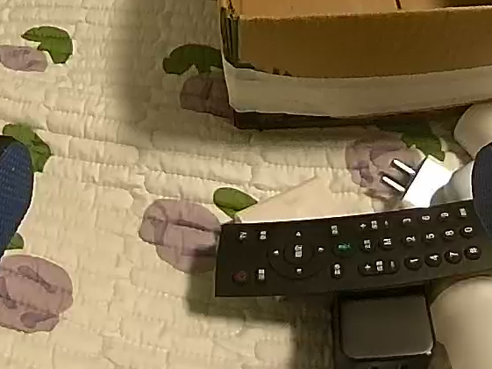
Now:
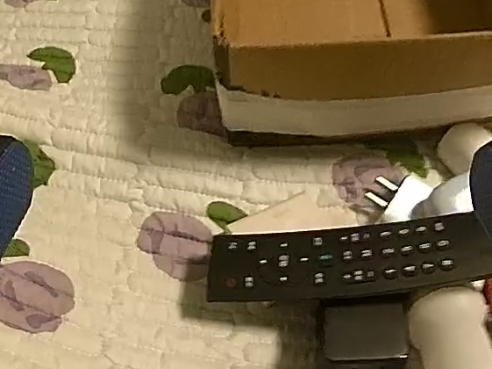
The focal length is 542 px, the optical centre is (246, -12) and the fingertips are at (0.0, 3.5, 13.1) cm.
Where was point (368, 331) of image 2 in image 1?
[388, 326]
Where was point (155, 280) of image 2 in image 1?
[159, 274]
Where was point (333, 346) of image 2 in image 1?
[352, 343]
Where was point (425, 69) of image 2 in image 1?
[442, 46]
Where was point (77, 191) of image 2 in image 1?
[74, 179]
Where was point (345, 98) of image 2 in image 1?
[359, 76]
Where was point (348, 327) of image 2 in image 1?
[367, 322]
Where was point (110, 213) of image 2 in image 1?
[109, 201]
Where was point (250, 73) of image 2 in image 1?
[259, 50]
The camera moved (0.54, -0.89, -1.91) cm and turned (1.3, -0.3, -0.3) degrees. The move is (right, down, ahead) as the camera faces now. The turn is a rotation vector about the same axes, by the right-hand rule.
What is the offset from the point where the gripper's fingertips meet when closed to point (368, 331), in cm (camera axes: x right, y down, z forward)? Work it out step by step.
Match in image 1: (388, 326)
Lens distortion: too large to triangulate
Estimated depth ≈ 21.1 cm
Right of the camera ≈ 5.7 cm
Down from the camera ≈ 16.0 cm
From the fingertips = (right, down, depth) - fingertips = (5.7, 16.0, 21.1) - (0.0, 3.5, 13.1) = (5.7, 12.5, 8.0) cm
Between the fingers? no
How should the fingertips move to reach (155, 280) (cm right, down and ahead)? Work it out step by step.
Match in image 1: (159, 274)
Lens distortion: too large to triangulate
Estimated depth ≈ 25.9 cm
Right of the camera ≈ -4.9 cm
Down from the camera ≈ 15.8 cm
From the fingertips = (right, down, depth) - fingertips = (-4.9, 15.8, 25.9) - (0.0, 3.5, 13.1) = (-4.9, 12.3, 12.8) cm
Between the fingers? no
